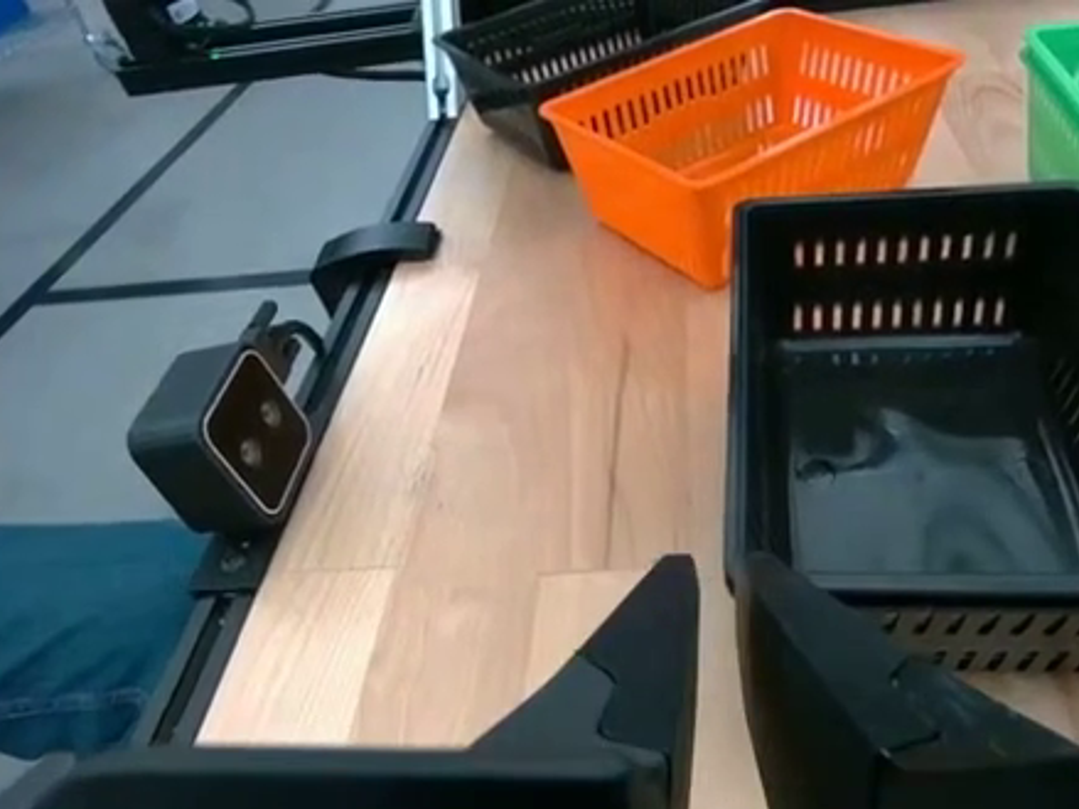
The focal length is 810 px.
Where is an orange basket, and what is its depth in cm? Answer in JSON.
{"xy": [782, 109], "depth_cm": 41.6}
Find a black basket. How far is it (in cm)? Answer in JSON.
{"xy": [1001, 470], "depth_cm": 24.2}
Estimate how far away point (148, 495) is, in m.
1.493
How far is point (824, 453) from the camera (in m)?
0.255
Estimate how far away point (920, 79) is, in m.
0.322
